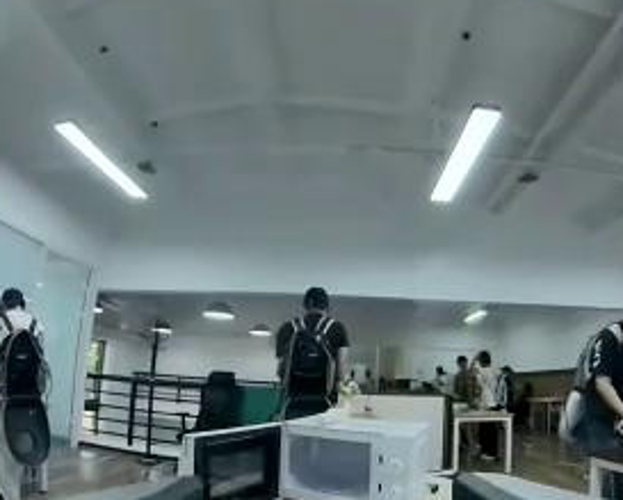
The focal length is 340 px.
range to the surface at (85, 172)	425 centimeters.
range to the surface at (215, 309)	534 centimeters.
range to the surface at (592, 26)	213 centimeters.
range to the surface at (548, 265)	417 centimeters.
range to the surface at (578, 487)	260 centimeters.
range to the surface at (489, 329)	537 centimeters.
distance from camera to the surface at (596, 156)	329 centimeters.
